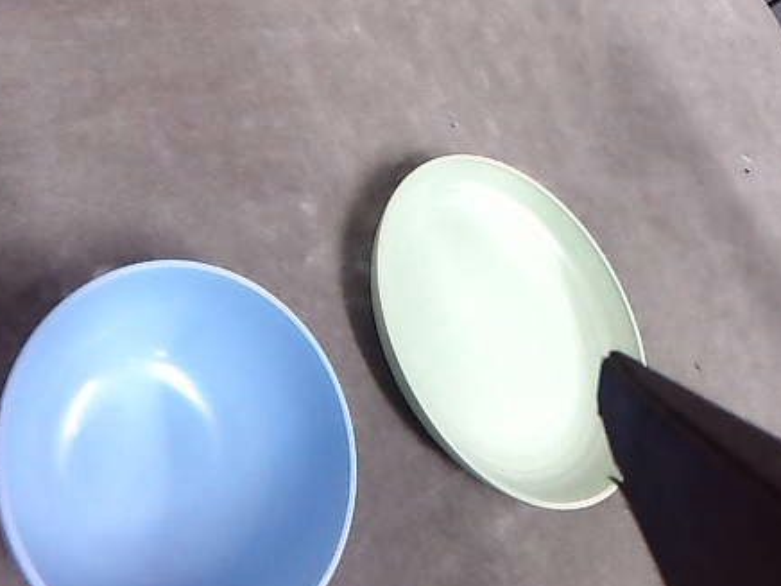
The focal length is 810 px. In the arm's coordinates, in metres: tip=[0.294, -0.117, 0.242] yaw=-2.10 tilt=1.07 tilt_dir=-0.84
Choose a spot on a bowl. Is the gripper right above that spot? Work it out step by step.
Bowl: at (172, 439)
Spot straight below the gripper: (28, 579)
Offset right in the image ≈ 0.058 m
Offset up in the image ≈ 0.064 m
Image right, in the arm's axes = (cos(yaw), sin(yaw)) = (cos(-2.10), sin(-2.10)) = (-0.505, -0.863)
Image up, in the arm's axes = (-sin(yaw), cos(yaw)) = (0.863, -0.505)
Move = offset right · image right + offset up · image up = 0.058 · (-0.505, -0.863) + 0.064 · (0.863, -0.505) = (0.026, -0.082) m
New position = tip + move = (0.294, -0.117) + (0.026, -0.082) = (0.320, -0.199) m
Length of the move = √(0.026² + (-0.082)²) = 0.086 m
Lined up (within 0.02 m)? 0.086 ≥ 0.02, so no
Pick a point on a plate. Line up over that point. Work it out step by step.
Plate: at (507, 323)
Spot straight below the gripper: (28, 579)
Offset right in the image ≈ 0.256 m
Offset up in the image ≈ 0.162 m
Image right, in the arm's axes = (cos(yaw), sin(yaw)) = (cos(-2.10), sin(-2.10)) = (-0.505, -0.863)
Image up, in the arm's axes = (-sin(yaw), cos(yaw)) = (0.863, -0.505)
Move = offset right · image right + offset up · image up = 0.256 · (-0.505, -0.863) + 0.162 · (0.863, -0.505) = (0.011, -0.303) m
New position = tip + move = (0.294, -0.117) + (0.011, -0.303) = (0.305, -0.420) m
Length of the move = √(0.011² + (-0.303)²) = 0.303 m
Lined up already (within 0.02 m)? 0.303 ≥ 0.02, so no
